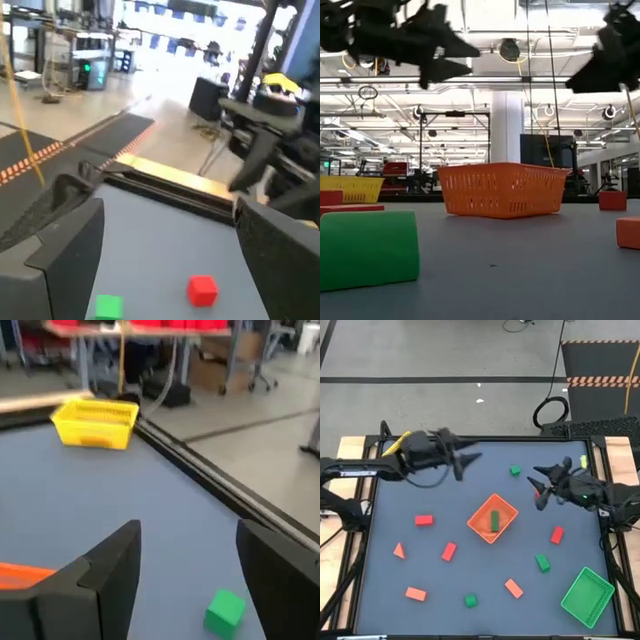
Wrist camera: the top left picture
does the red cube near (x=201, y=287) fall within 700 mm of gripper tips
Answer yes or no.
Yes.
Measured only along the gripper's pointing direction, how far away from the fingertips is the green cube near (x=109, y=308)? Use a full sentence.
Projected onto the approach axis, the distance from the fingertips to the green cube near (x=109, y=308) comes to 16.2 cm.
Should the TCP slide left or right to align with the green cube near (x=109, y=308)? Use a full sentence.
Measured against the claw, the green cube near (x=109, y=308) lies left.
